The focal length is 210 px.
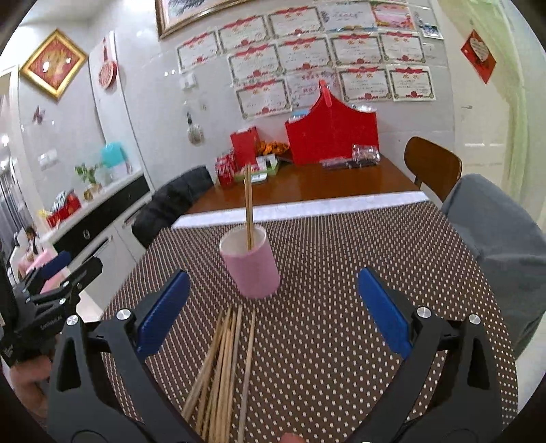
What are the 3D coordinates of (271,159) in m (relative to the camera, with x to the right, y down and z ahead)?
(-0.013, -0.239, 0.985)

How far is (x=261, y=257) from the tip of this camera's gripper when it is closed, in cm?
19.1

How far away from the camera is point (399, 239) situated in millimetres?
385

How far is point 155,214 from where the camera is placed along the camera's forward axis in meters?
0.736

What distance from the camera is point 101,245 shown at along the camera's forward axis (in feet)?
2.985

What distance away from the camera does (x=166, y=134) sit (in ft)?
3.831

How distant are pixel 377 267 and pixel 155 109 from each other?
142.2cm

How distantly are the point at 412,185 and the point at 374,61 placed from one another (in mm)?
724

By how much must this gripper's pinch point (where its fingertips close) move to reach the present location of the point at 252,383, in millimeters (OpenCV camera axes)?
(-31, 199, 84)

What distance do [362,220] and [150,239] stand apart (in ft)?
2.362

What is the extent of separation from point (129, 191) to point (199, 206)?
0.793 m

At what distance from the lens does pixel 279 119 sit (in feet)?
3.404

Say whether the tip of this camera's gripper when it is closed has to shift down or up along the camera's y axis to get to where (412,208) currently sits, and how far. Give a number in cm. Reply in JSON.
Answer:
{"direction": "up", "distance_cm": 4.1}

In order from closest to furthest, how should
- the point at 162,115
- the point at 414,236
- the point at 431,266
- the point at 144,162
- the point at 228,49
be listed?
the point at 431,266, the point at 414,236, the point at 228,49, the point at 162,115, the point at 144,162

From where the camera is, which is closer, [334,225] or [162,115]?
[334,225]

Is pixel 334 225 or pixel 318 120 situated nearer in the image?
pixel 334 225

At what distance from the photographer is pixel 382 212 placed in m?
0.478

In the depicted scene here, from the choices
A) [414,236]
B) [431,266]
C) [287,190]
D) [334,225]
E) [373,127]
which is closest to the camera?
[431,266]

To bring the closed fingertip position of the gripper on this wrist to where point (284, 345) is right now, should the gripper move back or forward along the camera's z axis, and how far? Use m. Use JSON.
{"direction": "forward", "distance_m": 0.133}

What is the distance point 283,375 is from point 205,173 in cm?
93.9

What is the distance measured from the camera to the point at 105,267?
908mm

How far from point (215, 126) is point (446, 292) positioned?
1.231 m

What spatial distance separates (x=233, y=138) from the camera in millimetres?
984

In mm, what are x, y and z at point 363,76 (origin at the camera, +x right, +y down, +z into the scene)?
(457, -681, 840)

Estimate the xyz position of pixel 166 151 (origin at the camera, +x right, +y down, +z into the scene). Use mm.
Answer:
(-710, -387, 1232)

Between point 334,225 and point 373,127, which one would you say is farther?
point 373,127

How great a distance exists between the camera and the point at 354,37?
73.8cm
